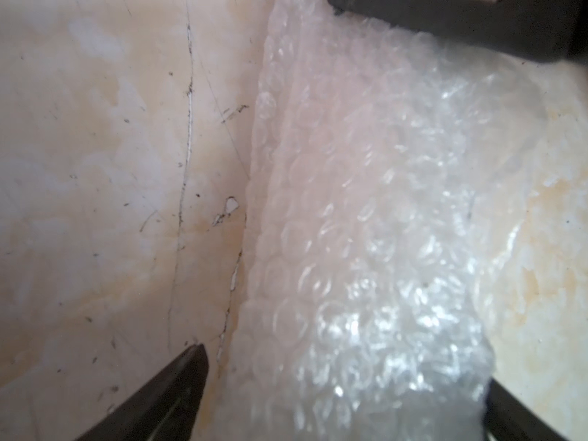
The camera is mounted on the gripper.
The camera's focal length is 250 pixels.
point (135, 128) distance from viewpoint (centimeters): 12
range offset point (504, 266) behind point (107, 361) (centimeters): 4
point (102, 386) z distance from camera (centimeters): 11
